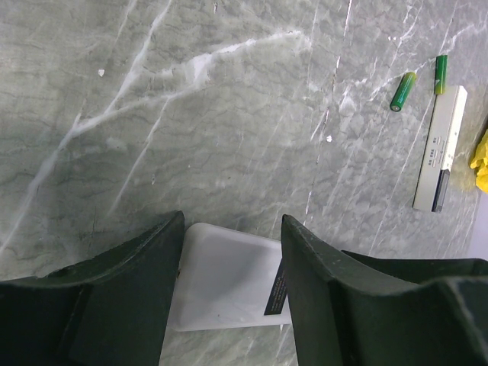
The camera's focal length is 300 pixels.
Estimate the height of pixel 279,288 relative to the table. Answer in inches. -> 0.7
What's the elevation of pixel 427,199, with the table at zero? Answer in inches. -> 0.6
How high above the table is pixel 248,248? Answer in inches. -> 0.7
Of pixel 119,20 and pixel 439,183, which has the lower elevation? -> pixel 119,20
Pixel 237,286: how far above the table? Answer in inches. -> 0.7
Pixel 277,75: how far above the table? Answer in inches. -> 0.0
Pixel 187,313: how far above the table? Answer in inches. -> 0.7
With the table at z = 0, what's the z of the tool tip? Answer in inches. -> 0.8
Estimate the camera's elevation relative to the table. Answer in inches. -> 5.2
